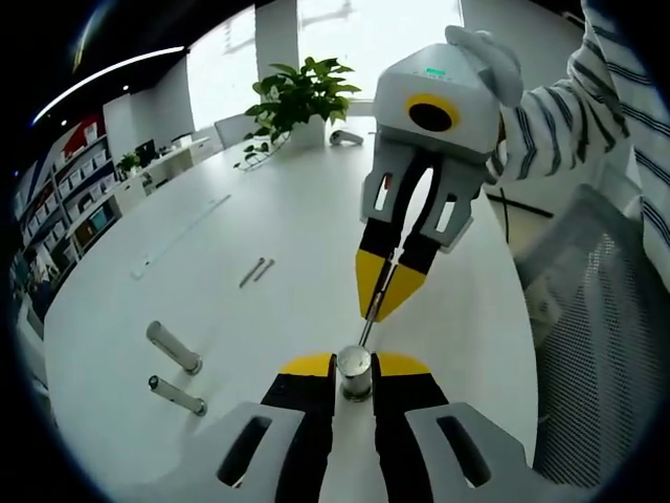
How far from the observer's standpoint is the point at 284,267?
0.27 meters

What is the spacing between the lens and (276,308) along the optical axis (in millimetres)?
218

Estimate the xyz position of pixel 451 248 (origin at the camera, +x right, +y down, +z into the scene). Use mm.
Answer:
(68, -4, 136)

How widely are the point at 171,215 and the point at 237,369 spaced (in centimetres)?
48.2

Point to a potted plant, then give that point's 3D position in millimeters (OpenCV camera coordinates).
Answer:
(304, 95), at (-155, -545, 602)

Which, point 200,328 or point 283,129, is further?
point 283,129

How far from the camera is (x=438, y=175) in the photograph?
13.4 cm

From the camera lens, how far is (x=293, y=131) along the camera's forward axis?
69.8 centimetres

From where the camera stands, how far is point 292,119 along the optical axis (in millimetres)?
615

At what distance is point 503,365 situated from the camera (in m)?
0.15

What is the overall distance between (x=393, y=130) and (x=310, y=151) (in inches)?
25.81

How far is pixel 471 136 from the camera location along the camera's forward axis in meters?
0.09

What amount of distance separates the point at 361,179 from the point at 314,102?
0.40m

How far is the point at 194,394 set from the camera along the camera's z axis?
137 millimetres

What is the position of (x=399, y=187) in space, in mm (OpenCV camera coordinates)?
(33, -45, 139)

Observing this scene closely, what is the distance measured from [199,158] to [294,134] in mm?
2599

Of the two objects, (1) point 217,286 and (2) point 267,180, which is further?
(2) point 267,180

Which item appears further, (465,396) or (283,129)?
(283,129)
